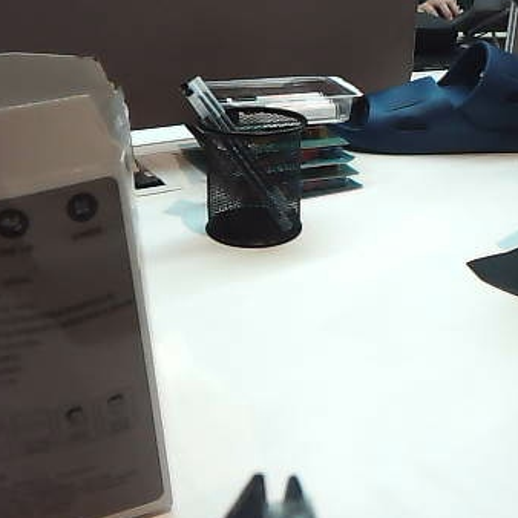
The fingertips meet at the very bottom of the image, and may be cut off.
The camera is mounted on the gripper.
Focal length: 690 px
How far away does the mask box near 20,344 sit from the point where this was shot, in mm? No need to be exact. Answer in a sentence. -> The mask box near 20,344 sits about 254 mm away.
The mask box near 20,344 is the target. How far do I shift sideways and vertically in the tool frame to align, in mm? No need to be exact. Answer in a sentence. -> The gripper should go 108 mm to the left and 82 mm down.
